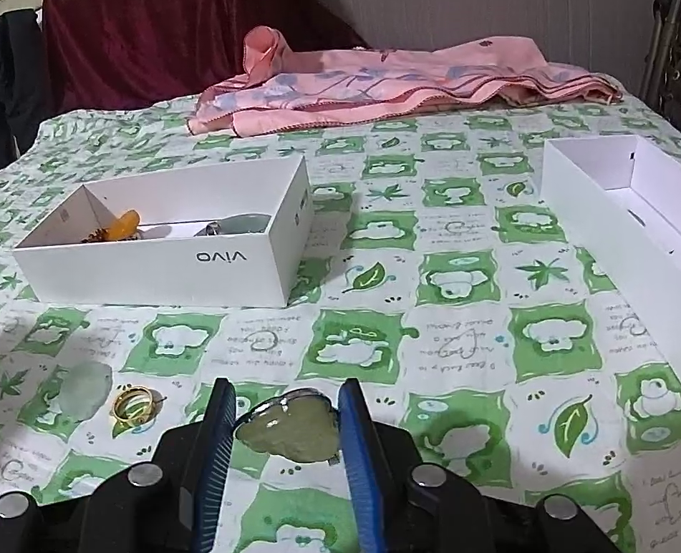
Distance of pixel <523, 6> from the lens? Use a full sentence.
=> The estimated depth of pixel <523, 6> from the camera is 647 millimetres.
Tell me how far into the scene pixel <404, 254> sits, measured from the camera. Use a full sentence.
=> Relative to the camera, pixel <404, 254> sits at a depth of 251 millimetres.
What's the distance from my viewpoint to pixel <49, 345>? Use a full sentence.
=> Pixel <49, 345> sits 221 millimetres from the camera.
